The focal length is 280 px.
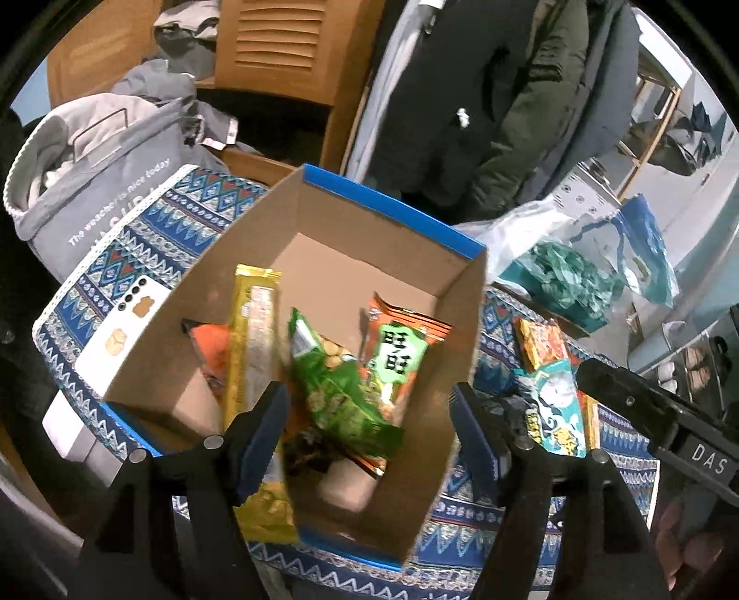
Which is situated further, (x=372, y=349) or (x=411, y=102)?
(x=411, y=102)

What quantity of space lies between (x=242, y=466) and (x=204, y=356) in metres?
0.158

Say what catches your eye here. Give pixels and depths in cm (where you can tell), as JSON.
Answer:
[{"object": "cardboard box", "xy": [333, 277], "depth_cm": 35.0}, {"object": "grey fabric bag", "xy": [106, 185]}, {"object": "white phone", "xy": [124, 333], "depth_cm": 24.0}, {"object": "long yellow packet", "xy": [252, 351], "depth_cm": 17.0}, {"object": "green packet", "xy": [342, 393], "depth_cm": 19.6}, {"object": "green label", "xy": [397, 351], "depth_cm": 24.8}]

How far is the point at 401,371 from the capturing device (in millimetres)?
242

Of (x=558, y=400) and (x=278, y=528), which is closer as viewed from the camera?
(x=278, y=528)

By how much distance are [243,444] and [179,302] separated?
16.5 cm

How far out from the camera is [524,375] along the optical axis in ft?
1.086

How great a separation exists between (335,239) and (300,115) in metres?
0.603

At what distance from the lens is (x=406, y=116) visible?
1.408 ft

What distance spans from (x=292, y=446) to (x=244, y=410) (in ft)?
0.211

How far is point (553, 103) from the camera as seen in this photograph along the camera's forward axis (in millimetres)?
295

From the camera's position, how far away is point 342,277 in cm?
35.3

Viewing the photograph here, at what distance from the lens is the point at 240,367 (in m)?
0.158

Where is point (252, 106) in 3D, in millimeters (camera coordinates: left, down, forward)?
(372, -662, 682)

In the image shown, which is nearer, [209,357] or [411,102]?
[209,357]

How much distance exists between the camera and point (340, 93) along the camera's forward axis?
0.498 metres

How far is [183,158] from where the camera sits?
1.264ft

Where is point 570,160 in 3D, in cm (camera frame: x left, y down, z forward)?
(-38.3, -28.5, 37.8)
